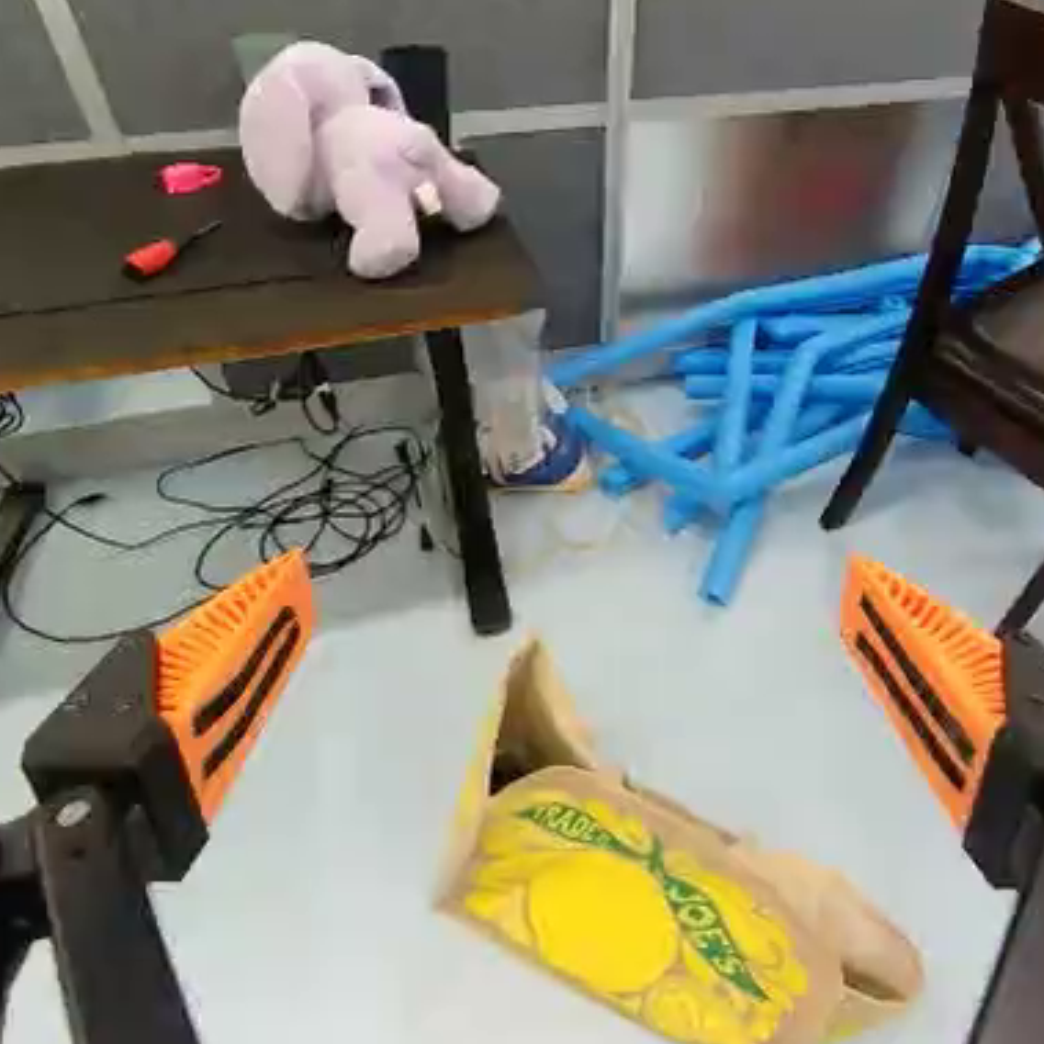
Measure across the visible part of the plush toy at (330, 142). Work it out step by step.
Actual size ≈ 25.5 cm
Opposite edges: (263, 73), (417, 230)
Apparent size = sqrt((417 - 263)^2 + (230 - 73)^2) = 220 px
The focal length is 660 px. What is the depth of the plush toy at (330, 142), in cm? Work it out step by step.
Distance from the camera = focal length * actual size / apparent size = 660 * 25.5 / 220 = 76.5 cm
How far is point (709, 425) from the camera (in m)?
1.493
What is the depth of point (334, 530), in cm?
134.1
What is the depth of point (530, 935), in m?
0.790
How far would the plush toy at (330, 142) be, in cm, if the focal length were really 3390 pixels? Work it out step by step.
Distance from the camera = focal length * actual size / apparent size = 3390 * 25.5 / 220 = 392.9 cm
